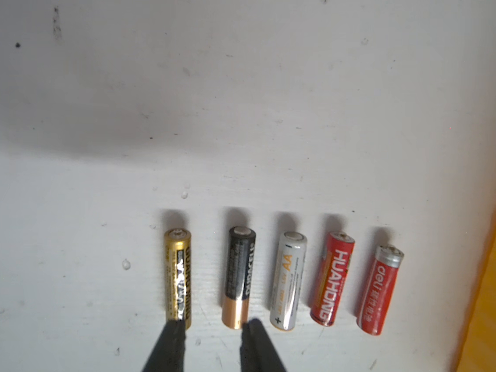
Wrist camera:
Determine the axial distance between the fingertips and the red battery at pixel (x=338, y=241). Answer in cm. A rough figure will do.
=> 6
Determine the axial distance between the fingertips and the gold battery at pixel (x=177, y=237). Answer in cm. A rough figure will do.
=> 5
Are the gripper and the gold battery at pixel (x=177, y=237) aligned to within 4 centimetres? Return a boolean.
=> true
